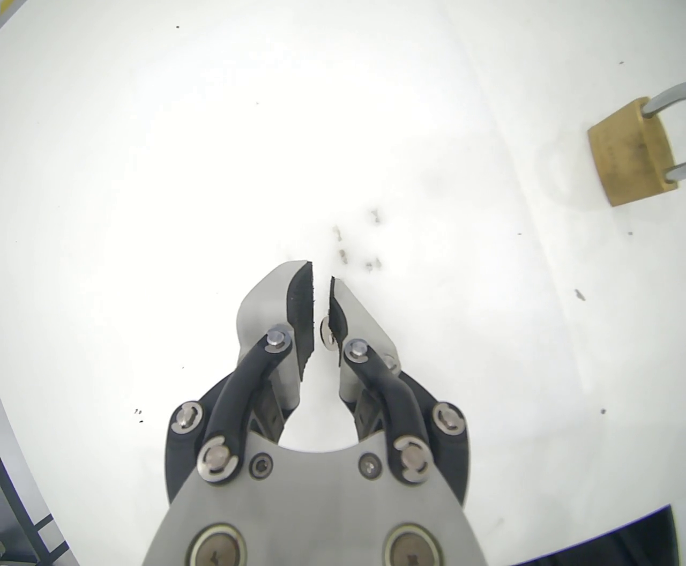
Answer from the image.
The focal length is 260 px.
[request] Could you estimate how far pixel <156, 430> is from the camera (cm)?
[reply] 18.2 cm
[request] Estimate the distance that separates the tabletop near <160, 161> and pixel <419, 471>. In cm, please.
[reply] 21.8 cm
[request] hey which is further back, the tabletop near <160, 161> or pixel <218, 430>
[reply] the tabletop near <160, 161>
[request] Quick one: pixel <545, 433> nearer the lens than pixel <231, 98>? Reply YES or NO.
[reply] YES
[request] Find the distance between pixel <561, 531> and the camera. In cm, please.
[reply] 14.0 cm
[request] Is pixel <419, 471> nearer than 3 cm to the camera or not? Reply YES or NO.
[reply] NO
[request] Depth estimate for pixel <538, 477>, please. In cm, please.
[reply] 14.1 cm
